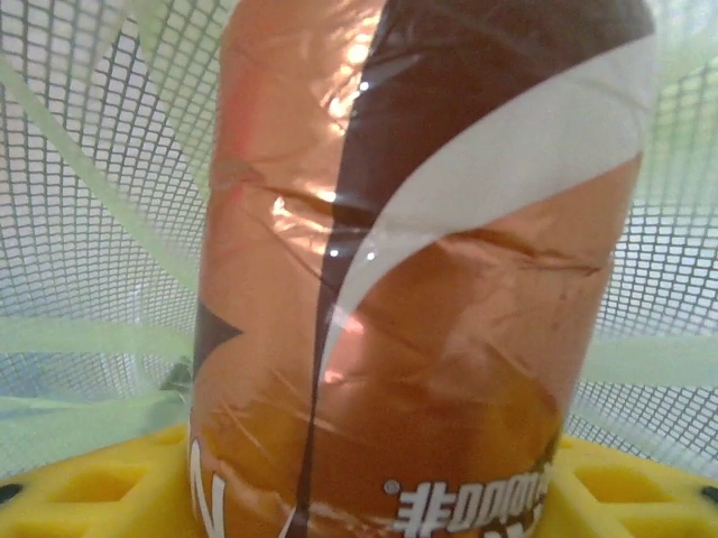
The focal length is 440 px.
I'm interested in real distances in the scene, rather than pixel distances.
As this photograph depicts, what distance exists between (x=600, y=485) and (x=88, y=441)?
16.7 cm

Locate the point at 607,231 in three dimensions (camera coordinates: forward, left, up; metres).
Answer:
(0.058, -0.033, 0.005)

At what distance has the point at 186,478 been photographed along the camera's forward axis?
71 millimetres

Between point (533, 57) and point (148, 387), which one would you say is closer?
point (533, 57)

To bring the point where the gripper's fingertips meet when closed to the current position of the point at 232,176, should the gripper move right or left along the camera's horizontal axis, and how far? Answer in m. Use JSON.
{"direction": "left", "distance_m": 0.017}

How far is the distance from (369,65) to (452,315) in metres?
0.03

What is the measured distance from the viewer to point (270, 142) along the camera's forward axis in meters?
0.05

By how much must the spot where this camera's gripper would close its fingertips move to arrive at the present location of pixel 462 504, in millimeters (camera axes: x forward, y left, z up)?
(-38, -12, 7)

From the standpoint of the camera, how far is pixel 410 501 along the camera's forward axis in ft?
0.18

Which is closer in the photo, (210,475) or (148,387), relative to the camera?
(210,475)

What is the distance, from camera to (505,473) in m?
0.06

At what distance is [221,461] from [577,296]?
0.05 meters

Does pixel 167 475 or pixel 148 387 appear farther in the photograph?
pixel 148 387

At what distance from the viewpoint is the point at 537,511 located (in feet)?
0.21

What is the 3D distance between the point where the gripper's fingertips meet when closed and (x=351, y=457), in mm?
43

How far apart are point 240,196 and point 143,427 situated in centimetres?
16.7

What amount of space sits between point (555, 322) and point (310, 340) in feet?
0.10

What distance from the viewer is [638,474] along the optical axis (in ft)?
0.22

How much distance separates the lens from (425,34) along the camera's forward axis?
48 millimetres

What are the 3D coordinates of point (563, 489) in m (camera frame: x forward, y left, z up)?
(0.064, -0.030, -0.031)

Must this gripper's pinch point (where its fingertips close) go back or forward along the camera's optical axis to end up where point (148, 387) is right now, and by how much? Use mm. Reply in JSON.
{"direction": "forward", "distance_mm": 94}

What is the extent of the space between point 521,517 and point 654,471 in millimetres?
25

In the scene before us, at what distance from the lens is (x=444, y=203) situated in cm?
5.0

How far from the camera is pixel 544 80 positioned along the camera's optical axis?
51 millimetres

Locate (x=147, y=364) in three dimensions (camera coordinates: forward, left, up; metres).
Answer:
(0.180, 0.087, -0.038)
